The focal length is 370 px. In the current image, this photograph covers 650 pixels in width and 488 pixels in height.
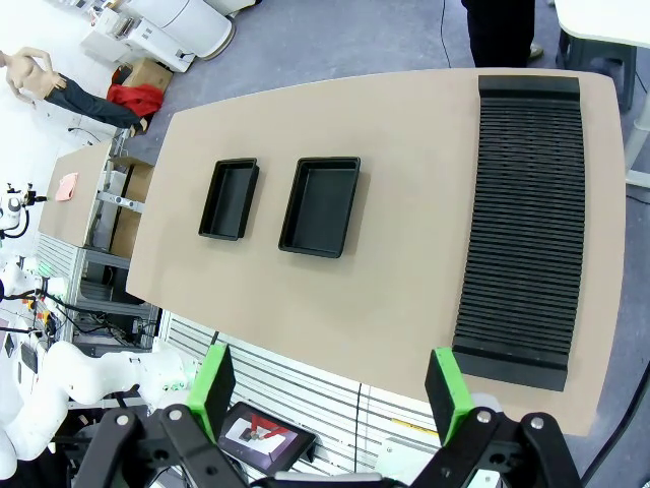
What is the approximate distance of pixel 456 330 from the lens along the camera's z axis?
507mm

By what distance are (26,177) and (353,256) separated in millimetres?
3267

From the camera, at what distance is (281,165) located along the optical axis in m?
0.776

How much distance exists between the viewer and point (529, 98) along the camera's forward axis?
1.631 feet

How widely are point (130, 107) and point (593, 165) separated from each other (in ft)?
10.584

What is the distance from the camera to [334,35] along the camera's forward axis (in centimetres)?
194.6

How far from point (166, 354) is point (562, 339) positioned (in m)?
1.015

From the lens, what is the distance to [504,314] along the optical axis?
475mm

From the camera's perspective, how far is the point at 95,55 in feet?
8.580

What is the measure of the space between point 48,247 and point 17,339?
766 millimetres

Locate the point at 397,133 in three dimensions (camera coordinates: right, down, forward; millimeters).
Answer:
(137, -225, 645)

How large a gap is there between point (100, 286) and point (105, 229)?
16.29 inches

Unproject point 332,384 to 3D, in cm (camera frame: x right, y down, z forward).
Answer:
(1.8, 28.3, 75.6)

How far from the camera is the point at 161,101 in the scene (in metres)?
2.795

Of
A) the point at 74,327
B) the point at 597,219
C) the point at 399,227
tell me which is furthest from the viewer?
the point at 74,327

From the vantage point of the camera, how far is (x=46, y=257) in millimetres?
1933

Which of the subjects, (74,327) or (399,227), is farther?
(74,327)

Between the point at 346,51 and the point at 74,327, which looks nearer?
the point at 74,327

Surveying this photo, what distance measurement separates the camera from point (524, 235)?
480 mm

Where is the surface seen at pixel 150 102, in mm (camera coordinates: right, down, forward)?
(-1482, -1299, 2679)

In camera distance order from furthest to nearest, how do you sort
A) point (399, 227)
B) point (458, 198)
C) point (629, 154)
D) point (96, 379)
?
point (629, 154) → point (96, 379) → point (399, 227) → point (458, 198)

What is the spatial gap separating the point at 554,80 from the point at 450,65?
127.2 cm

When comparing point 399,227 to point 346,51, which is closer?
point 399,227
